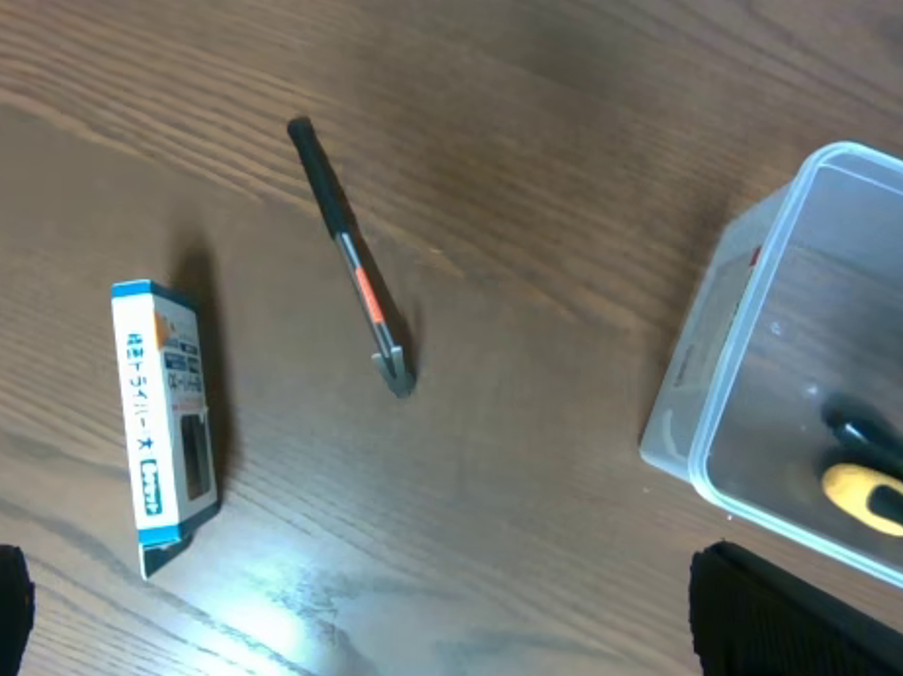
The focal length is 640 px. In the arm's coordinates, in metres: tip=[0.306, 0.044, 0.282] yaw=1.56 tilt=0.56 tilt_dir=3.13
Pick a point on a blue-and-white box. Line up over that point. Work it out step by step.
Blue-and-white box: at (153, 313)
Where the gripper would land: (374, 455)
Error right in the image ≈ -0.112 m
Error up in the image ≈ 0.075 m
Image right, in the arm's axes = (cos(yaw), sin(yaw)) = (cos(1.56), sin(1.56)) = (0.011, 1.000)
Image up, in the arm's axes = (-sin(yaw), cos(yaw)) = (-1.000, 0.011)
Move = error right × image right + error up × image up = -0.112 × (0.011, 1.000) + 0.075 × (-1.000, 0.011) = (-0.076, -0.111) m
Goal = tip + move = (0.306, 0.044) + (-0.076, -0.111) = (0.230, -0.067) m
Length of the move = √((-0.076)² + (-0.111)²) = 0.135 m
Lined up before moving (within 0.02 m)? 0.135 ≥ 0.02, so no
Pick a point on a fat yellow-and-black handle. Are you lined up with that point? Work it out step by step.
Fat yellow-and-black handle: at (866, 493)
Where the gripper would land: (374, 455)
Error right in the image ≈ 0.276 m
Error up in the image ≈ -0.018 m
Image right, in the arm's axes = (cos(yaw), sin(yaw)) = (cos(1.56), sin(1.56)) = (0.011, 1.000)
Image up, in the arm's axes = (-sin(yaw), cos(yaw)) = (-1.000, 0.011)
Move = error right × image right + error up × image up = 0.276 × (0.011, 1.000) + (-0.018) × (-1.000, 0.011) = (0.021, 0.276) m
Goal = tip + move = (0.306, 0.044) + (0.021, 0.276) = (0.327, 0.320) m
Length of the move = √(0.021² + 0.276²) = 0.277 m
Lined up (within 0.02 m)? 0.277 ≥ 0.02, so no
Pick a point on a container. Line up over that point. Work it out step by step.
Container: at (845, 311)
Where the gripper would land: (374, 455)
Error right in the image ≈ 0.294 m
Error up in the image ≈ 0.090 m
Image right, in the arm's axes = (cos(yaw), sin(yaw)) = (cos(1.56), sin(1.56)) = (0.011, 1.000)
Image up, in the arm's axes = (-sin(yaw), cos(yaw)) = (-1.000, 0.011)
Move = error right × image right + error up × image up = 0.294 × (0.011, 1.000) + 0.090 × (-1.000, 0.011) = (-0.087, 0.295) m
Goal = tip + move = (0.306, 0.044) + (-0.087, 0.295) = (0.219, 0.339) m
Length of the move = √((-0.087)² + 0.295²) = 0.308 m
Lined up before moving (within 0.02 m)? 0.308 ≥ 0.02, so no
